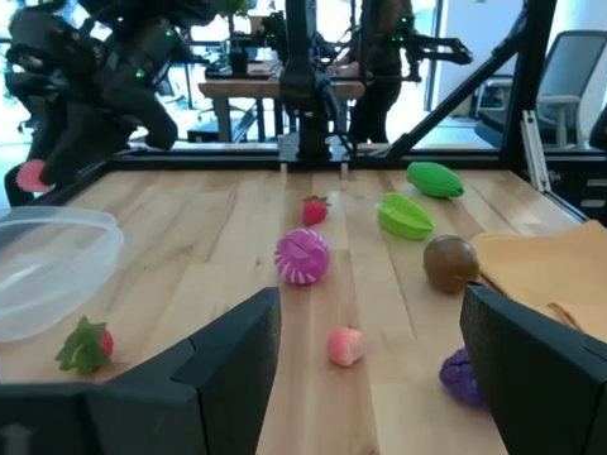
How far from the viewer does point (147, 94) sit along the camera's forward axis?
1.194 ft

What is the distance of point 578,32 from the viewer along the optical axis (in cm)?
270.9

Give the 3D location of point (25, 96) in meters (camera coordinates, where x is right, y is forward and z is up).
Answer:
(-0.266, 0.410, 0.126)

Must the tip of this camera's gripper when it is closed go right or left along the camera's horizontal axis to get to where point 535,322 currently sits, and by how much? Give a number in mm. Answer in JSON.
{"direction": "right", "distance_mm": 28}

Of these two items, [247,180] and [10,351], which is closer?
[10,351]

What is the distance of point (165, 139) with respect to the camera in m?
0.389

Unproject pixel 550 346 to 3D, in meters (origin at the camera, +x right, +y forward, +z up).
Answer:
(0.042, 0.066, -0.020)

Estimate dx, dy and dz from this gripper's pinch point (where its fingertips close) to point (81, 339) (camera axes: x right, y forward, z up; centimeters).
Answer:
(-17.7, 19.6, -6.1)

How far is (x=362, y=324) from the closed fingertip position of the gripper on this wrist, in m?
0.256

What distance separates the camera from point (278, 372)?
30.7cm

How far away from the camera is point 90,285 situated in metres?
0.375

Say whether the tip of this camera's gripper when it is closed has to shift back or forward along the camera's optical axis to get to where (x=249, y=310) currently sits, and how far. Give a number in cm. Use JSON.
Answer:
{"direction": "back", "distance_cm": 1.9}

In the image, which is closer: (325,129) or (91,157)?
(91,157)

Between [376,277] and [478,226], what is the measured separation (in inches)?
7.49

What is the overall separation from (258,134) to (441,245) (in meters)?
3.053

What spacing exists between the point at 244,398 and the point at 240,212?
50.3cm

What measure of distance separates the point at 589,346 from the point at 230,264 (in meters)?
0.404

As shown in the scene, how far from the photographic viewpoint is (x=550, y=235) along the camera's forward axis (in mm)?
460

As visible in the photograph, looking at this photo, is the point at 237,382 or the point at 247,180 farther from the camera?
the point at 247,180

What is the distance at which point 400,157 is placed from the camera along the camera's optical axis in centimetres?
73.5

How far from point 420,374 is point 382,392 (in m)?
0.035

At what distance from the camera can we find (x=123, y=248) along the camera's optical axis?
48.7 centimetres

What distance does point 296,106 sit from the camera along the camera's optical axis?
2.251 feet

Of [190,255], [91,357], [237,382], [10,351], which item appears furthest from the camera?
[190,255]

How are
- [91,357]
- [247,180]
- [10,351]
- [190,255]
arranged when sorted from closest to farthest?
[91,357] → [10,351] → [190,255] → [247,180]

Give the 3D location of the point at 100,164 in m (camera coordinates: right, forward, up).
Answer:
(-0.346, 0.724, 0.107)

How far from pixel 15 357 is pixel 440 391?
325mm
